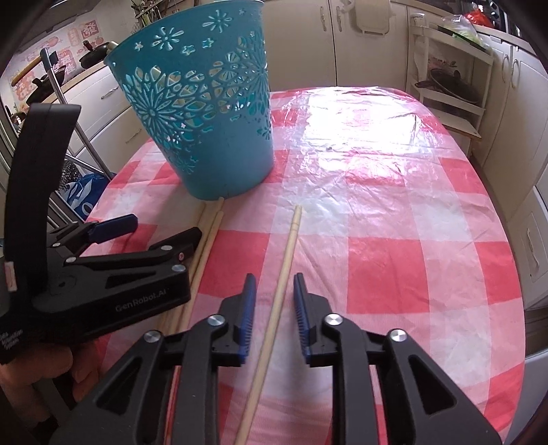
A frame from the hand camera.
Estimate the camera's range to the point at (222, 361). [millimetres] Answer in JSON.
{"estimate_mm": 65}

Estimate the camera's range to the point at (219, 84). [millimetres] Answer in JSON.
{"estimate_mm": 107}

Estimate the camera's range to the point at (245, 84). [millimetres] Answer in JSON.
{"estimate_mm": 118}

Estimate the camera's range to the point at (282, 409). [millimetres] Answer in JSON.
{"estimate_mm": 85}

Estimate the camera's range to the point at (194, 68). [millimetres] Answer in JSON.
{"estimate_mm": 91}

Estimate the camera's range to the point at (351, 314). [millimetres] Answer in JSON.
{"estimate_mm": 113}

Compute the depth of the point at (198, 79) in camera coordinates. [millimetres] Answer in JSON.
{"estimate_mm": 98}

How much distance lies between the point at (282, 409) and the point at (351, 314), point to point? [millimetres] Answer in JSON.
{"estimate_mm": 70}

